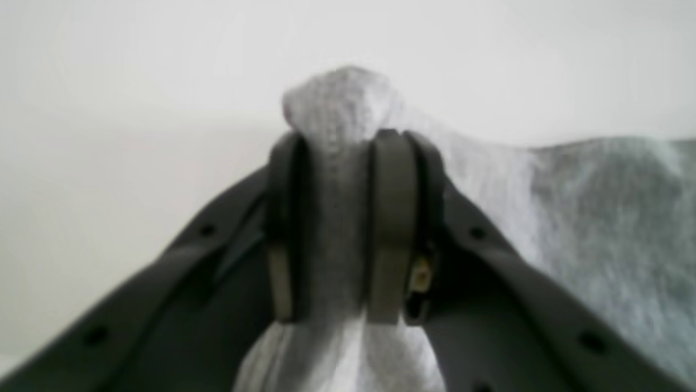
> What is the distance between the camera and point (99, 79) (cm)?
19.9 centimetres.
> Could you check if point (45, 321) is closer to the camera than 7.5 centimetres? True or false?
False.
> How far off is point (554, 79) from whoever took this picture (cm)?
17.3 centimetres.
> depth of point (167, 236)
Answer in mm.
184 millimetres.
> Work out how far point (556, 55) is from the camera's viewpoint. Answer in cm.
17.4 centimetres.
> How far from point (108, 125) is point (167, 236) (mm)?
58 millimetres.
